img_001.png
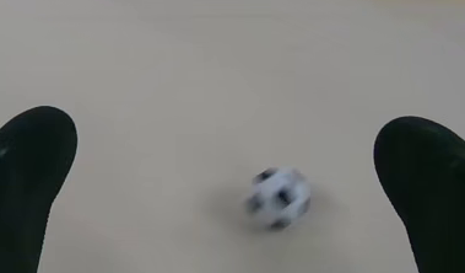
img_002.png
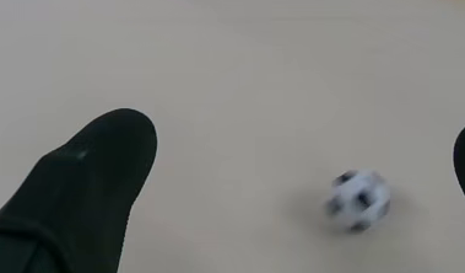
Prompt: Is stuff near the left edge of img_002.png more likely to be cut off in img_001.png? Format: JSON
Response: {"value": "yes"}

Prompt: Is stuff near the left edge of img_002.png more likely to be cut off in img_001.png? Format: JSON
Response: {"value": "yes"}

